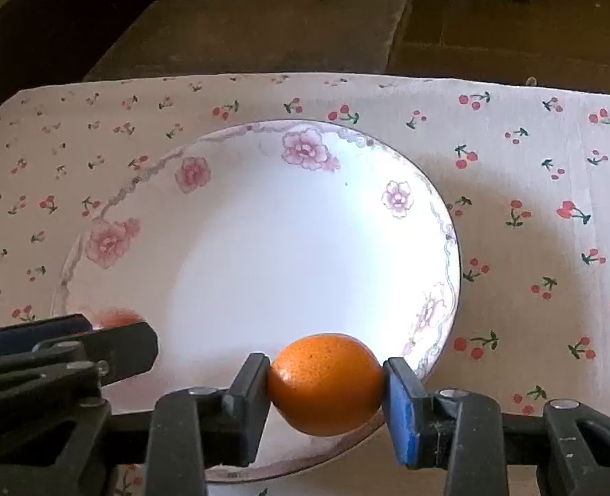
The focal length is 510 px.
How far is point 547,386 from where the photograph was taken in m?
0.190

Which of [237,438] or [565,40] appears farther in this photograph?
[565,40]

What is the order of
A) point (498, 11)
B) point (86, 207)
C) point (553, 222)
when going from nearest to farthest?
1. point (553, 222)
2. point (86, 207)
3. point (498, 11)

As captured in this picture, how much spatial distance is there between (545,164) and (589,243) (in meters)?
0.056

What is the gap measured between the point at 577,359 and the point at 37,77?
557mm

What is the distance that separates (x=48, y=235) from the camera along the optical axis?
0.981 feet

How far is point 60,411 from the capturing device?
92 mm

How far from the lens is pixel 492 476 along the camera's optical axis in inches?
2.60

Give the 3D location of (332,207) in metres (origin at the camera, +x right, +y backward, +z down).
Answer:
(0.014, -0.257, -0.021)

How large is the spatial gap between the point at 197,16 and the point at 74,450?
466 mm

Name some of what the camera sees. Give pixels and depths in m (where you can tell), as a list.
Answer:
- brown stool (264, 32): 0.410 m
- tomato (119, 319)
- plate (250, 136): 0.271 m
- orange (323, 384): 0.122 m

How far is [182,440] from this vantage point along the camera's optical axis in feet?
0.257

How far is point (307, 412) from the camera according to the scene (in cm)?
12.2

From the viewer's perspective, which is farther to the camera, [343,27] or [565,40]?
[565,40]

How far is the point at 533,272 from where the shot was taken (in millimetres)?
223

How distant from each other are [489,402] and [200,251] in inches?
7.59

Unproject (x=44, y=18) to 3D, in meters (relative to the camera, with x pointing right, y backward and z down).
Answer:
(-0.294, -0.480, -0.255)

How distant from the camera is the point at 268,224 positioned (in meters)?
0.261
